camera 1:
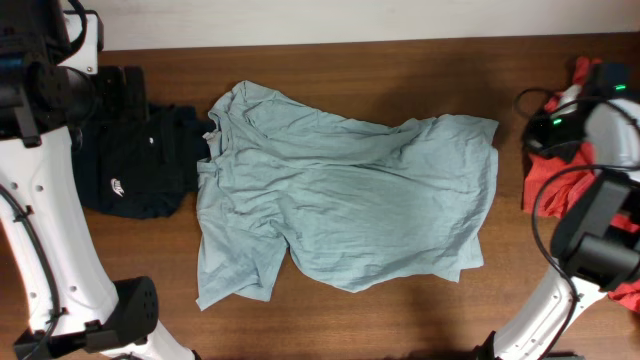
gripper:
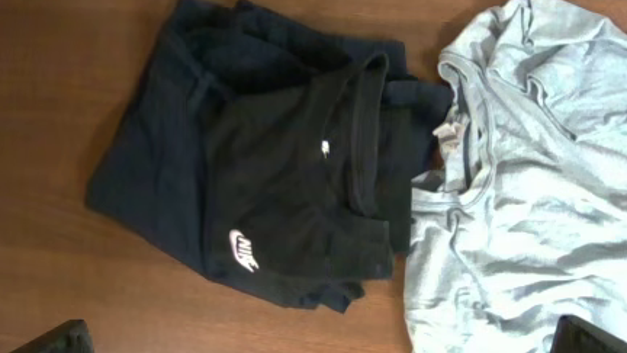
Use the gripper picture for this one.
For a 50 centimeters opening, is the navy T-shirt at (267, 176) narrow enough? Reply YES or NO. YES
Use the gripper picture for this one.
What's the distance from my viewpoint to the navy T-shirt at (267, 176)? 39.8 centimeters
